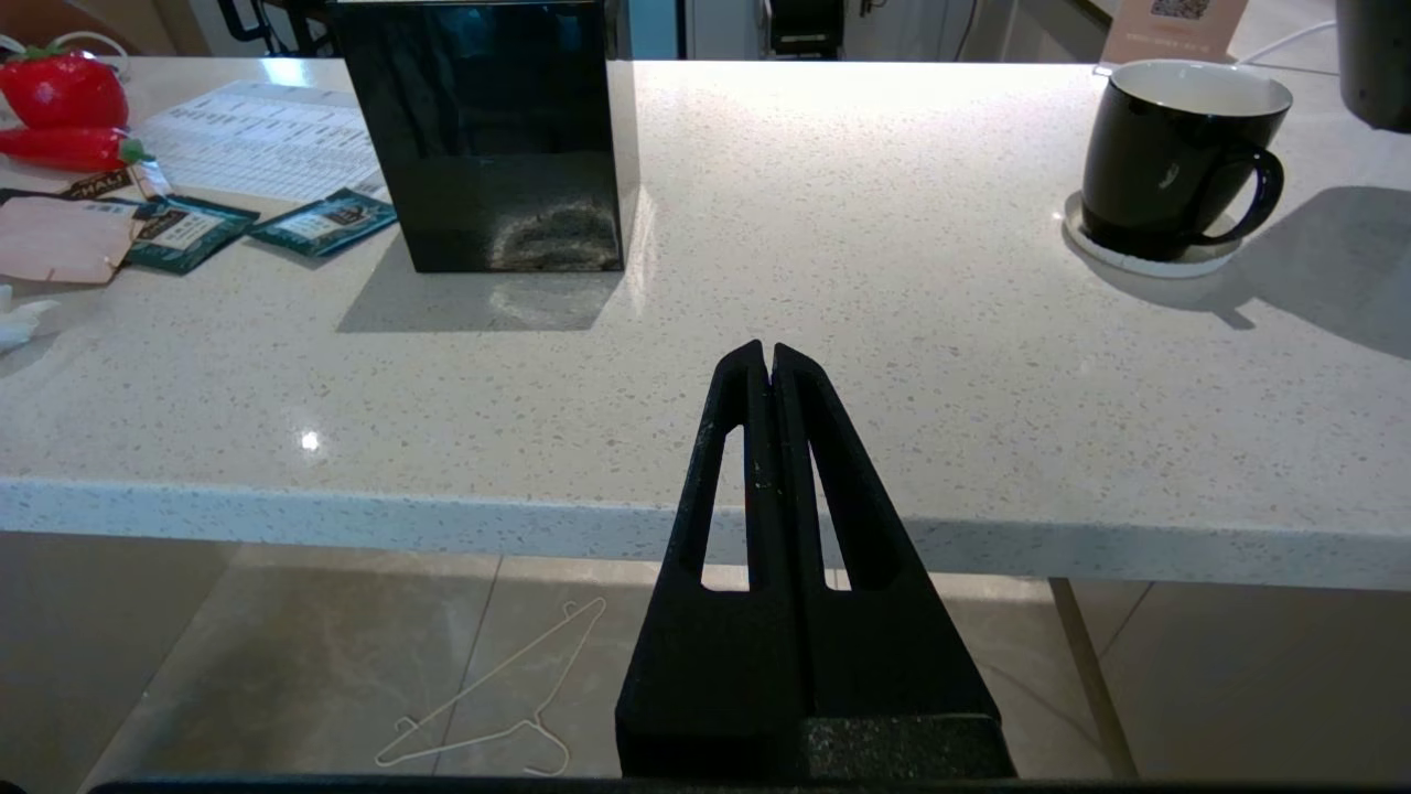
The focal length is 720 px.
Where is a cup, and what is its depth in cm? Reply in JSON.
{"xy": [1187, 122], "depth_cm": 39.0}
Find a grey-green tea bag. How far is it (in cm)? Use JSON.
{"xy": [315, 229], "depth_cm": 48.9}
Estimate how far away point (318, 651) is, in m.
1.292
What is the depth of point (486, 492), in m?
0.323
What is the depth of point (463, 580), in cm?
138.9
